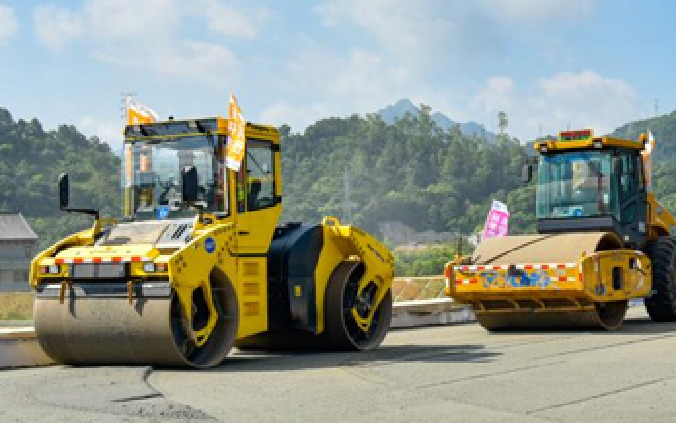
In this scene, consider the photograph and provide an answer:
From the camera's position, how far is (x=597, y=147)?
2005cm

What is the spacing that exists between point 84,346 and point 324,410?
4.38 metres

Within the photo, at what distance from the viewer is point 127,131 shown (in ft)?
48.2

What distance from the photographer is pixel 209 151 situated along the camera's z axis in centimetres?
1420

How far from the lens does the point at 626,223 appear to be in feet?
66.4

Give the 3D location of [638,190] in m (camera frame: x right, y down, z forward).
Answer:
(5.14, -0.36, 20.49)

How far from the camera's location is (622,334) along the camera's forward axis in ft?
59.3

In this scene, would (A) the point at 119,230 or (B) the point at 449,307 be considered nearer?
(A) the point at 119,230

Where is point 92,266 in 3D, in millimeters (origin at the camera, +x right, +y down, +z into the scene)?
(-2524, 564, 13217)

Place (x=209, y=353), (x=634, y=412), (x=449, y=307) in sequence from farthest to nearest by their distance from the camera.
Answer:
(x=449, y=307) > (x=209, y=353) > (x=634, y=412)

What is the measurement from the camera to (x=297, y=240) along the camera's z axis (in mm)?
15049

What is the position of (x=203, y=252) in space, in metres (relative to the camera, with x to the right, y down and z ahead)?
(-1.41, 0.43, 13.33)

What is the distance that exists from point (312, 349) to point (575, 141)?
267 inches

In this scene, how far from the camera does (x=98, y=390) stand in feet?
37.2

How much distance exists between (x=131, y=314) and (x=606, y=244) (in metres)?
8.74

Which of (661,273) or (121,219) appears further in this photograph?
(661,273)

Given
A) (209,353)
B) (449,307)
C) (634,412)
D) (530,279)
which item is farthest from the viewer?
(449,307)

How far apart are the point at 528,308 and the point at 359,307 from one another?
3920 mm

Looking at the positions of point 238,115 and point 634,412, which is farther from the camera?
point 238,115

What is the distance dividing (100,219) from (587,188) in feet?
29.0

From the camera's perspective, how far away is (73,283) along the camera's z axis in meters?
13.5

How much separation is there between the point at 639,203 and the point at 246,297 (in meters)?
8.94

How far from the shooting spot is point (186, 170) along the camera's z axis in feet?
46.3
